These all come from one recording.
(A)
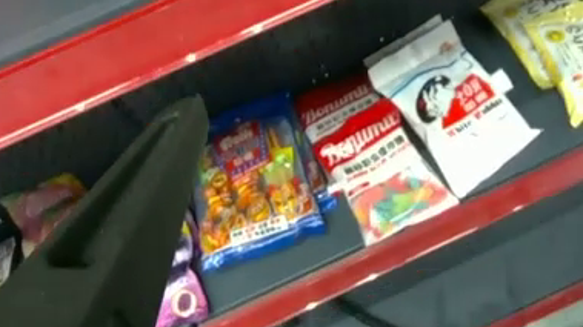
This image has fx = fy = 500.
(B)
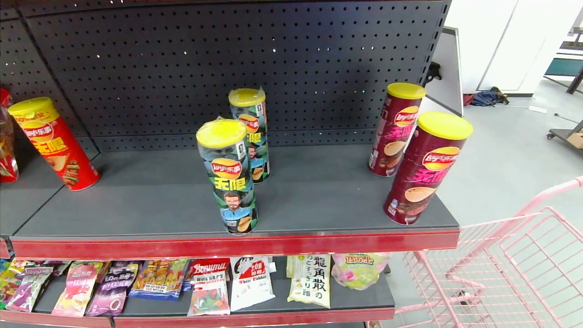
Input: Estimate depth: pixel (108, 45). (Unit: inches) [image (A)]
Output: 12.1 inches
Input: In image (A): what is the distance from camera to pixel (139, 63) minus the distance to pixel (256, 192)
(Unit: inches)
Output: -14.7 inches
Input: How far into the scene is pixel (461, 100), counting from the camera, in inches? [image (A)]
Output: 25.2 inches
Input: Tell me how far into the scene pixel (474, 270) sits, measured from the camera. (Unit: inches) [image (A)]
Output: 37.6 inches
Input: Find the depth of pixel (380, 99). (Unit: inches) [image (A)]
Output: 27.6 inches
